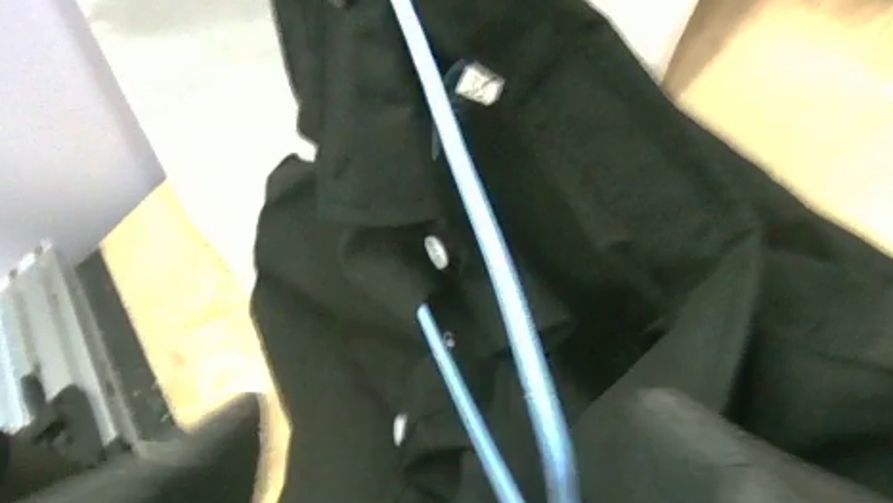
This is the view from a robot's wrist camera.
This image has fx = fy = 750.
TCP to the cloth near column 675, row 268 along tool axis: 2 inches.
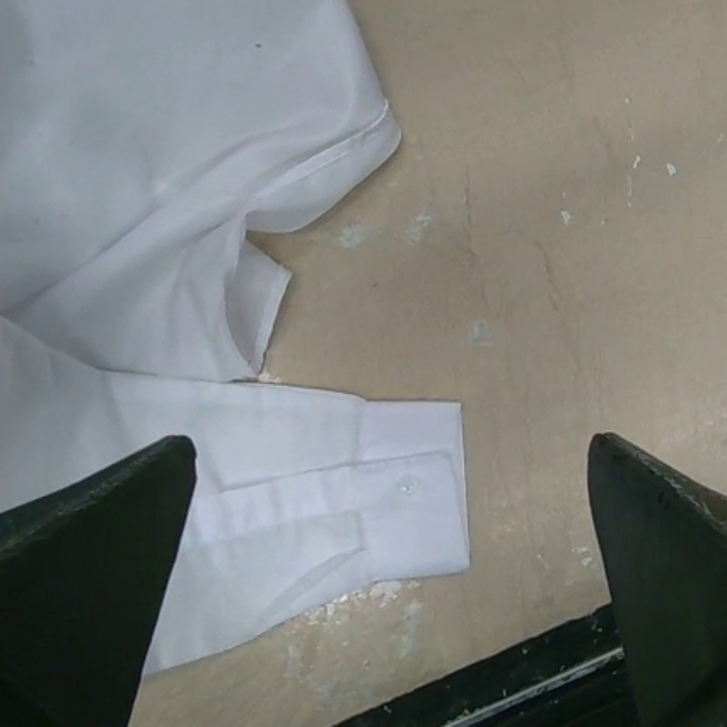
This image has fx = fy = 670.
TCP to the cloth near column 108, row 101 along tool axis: 9 inches.
